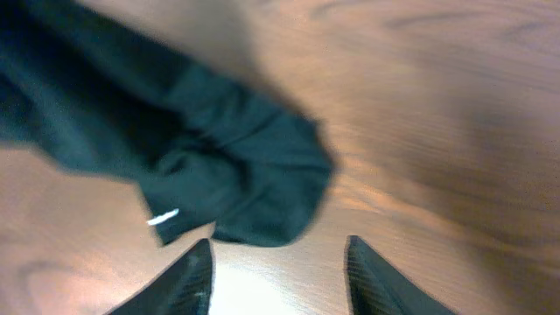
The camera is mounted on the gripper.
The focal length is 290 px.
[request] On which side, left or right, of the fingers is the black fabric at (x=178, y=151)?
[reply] Left.
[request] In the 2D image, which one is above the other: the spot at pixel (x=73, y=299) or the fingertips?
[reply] The fingertips.
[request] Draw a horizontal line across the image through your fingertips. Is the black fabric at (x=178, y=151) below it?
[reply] No.
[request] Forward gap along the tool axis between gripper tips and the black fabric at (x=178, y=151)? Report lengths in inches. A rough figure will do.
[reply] 9 in.
